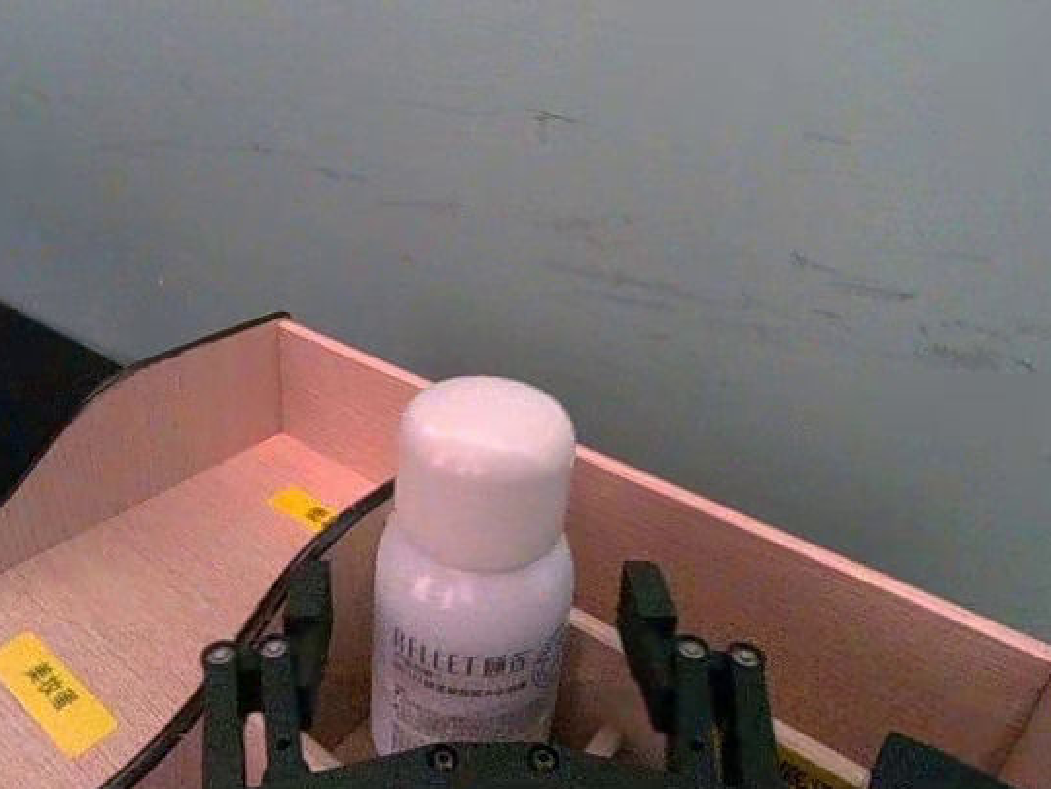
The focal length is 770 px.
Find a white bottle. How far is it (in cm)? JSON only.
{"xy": [473, 575], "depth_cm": 14.9}
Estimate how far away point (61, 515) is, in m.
0.264
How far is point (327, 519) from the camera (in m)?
0.288
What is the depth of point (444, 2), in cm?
31.4
